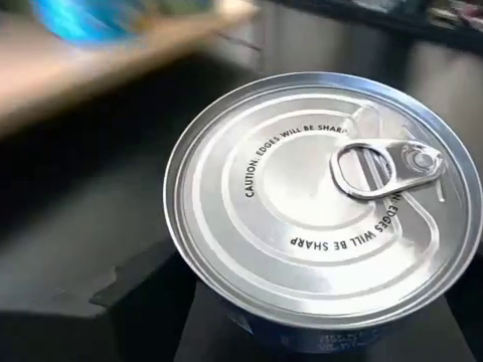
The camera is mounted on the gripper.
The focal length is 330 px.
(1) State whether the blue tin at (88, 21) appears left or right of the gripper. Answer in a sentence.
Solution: In the photo, the blue tin at (88, 21) is found to the left of the gripper.
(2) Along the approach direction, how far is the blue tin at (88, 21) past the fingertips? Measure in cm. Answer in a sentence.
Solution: Along the gripper's pointing direction, the blue tin at (88, 21) lies ahead of the fingertips by 16.7 cm.
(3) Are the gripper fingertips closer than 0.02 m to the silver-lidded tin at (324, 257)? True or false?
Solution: false
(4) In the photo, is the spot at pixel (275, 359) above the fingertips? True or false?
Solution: False.
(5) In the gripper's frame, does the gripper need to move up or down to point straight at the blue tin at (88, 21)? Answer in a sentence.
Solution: To aim directly at the blue tin at (88, 21), the end effector must shift, in its own frame, up.
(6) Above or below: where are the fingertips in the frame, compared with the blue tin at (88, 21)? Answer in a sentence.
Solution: The fingertips appear below the blue tin at (88, 21) in the frame.
